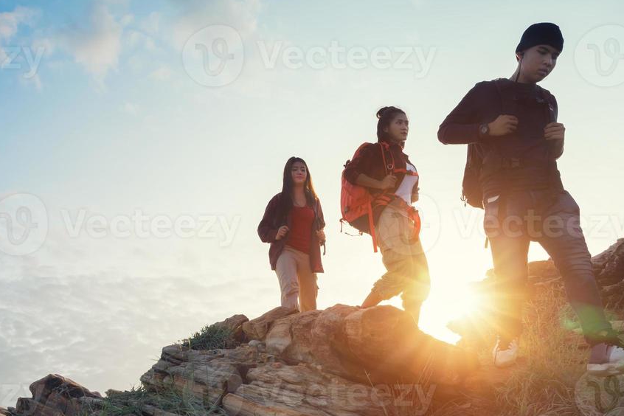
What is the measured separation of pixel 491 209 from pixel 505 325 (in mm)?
1157

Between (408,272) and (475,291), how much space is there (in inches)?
31.7

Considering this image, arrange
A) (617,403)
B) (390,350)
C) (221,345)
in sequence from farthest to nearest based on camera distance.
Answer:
(221,345) → (390,350) → (617,403)

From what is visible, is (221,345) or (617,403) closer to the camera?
(617,403)

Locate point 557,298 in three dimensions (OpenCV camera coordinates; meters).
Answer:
(3.05, 1.16, 7.23)

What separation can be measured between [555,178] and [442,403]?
2.54 meters

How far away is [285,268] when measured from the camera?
8054 mm

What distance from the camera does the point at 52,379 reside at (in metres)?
7.25

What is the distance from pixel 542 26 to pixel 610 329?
295 cm

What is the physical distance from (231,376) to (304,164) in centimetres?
375

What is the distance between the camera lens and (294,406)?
5.52 m

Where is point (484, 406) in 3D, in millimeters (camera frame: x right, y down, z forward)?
(1713, 2000, 5608)

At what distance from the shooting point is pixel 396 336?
19.1 feet

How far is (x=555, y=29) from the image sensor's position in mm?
5772

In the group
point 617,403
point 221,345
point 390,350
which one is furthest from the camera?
point 221,345

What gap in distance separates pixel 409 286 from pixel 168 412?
123 inches

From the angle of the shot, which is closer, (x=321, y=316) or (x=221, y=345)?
(x=321, y=316)

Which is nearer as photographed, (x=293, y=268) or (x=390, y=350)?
(x=390, y=350)

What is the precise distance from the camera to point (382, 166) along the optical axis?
690 centimetres

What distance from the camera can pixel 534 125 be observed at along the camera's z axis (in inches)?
226

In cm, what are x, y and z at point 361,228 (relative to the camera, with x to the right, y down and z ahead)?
(59, 27, 705)

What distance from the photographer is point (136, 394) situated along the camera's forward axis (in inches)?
264

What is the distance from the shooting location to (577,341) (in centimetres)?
595
